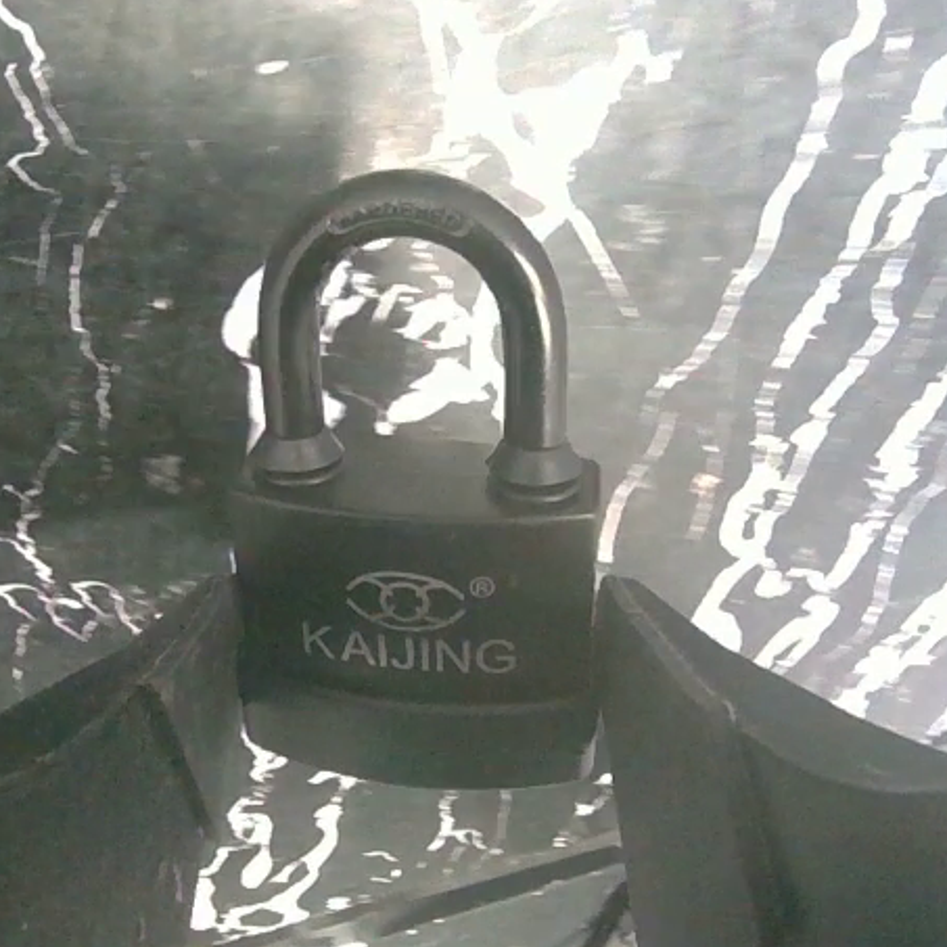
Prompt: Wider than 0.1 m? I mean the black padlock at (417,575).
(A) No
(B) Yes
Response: A

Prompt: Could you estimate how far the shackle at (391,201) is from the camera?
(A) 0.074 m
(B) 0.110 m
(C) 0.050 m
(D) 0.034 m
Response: B

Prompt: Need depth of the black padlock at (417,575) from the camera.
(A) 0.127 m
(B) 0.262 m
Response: A

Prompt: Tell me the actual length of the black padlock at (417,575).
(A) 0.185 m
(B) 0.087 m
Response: B

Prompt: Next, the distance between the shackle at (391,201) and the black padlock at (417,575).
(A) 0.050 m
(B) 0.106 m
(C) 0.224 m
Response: A

